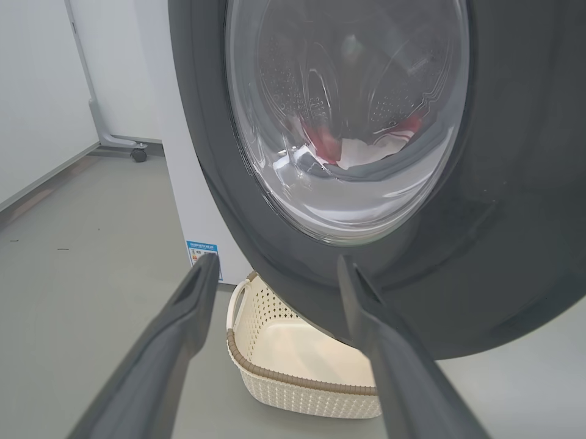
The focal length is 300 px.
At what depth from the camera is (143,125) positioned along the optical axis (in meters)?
1.148

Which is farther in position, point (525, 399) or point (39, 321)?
point (39, 321)

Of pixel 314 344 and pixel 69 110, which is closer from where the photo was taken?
pixel 314 344

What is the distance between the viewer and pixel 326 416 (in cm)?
42.8

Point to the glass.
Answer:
(344, 149)

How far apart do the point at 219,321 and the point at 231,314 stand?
0.660 ft

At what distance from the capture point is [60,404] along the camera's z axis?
0.440m

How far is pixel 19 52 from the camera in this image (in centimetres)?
79.4

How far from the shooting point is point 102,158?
1.221 meters

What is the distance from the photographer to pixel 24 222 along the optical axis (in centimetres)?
84.5

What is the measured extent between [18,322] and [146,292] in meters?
0.252

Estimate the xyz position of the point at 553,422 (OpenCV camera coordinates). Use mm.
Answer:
(432, 336, 460)

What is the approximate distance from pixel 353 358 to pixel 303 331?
106 millimetres

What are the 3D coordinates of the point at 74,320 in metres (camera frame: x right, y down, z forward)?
(-0.450, 0.208, 0.576)

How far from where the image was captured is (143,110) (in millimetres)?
1111

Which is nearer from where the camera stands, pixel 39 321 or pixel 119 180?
pixel 39 321

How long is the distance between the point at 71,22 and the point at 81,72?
0.507ft

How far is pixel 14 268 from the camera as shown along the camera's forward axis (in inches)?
26.99
